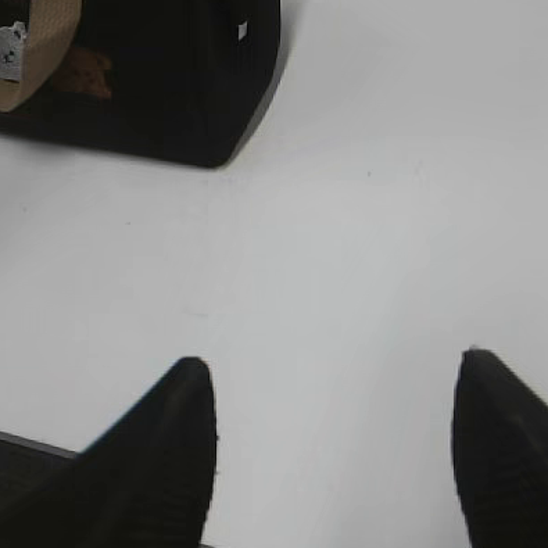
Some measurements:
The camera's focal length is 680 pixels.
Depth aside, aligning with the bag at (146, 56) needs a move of ninety-eight millimetres left and twenty-three millimetres up.
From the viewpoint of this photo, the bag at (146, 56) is three hundred seventy-one millimetres away.
